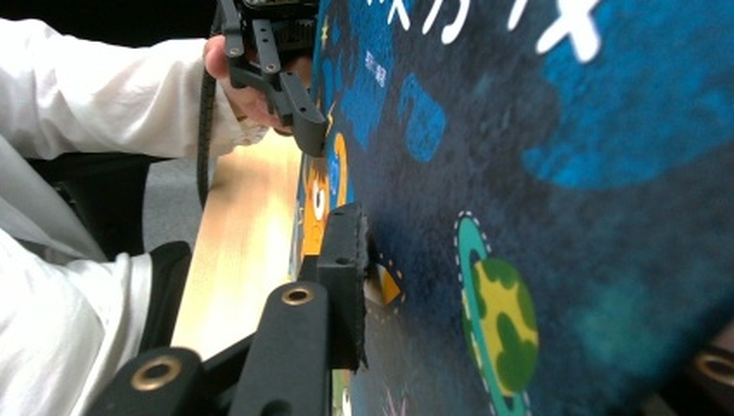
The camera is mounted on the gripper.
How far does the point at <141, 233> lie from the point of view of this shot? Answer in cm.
about 54.3 centimeters
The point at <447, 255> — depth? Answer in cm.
about 7.2 centimeters
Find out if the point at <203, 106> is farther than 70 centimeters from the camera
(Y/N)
N
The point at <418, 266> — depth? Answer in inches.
about 3.3 inches
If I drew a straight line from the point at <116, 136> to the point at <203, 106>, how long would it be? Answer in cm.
about 10.9 centimeters
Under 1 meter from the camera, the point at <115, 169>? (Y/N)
Y
